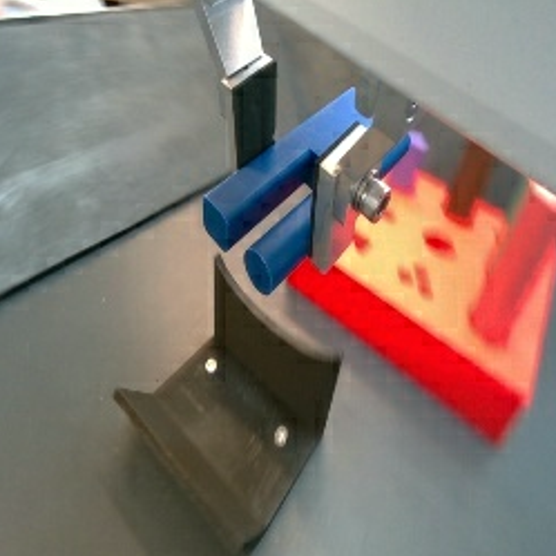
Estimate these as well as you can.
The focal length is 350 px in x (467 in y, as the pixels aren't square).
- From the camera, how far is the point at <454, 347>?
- Its depth is about 0.291 metres.
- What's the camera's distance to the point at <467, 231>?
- Around 0.411 metres.
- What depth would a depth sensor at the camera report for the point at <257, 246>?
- Roughly 0.127 metres from the viewpoint.
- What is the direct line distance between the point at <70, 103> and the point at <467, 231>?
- ~0.477 metres
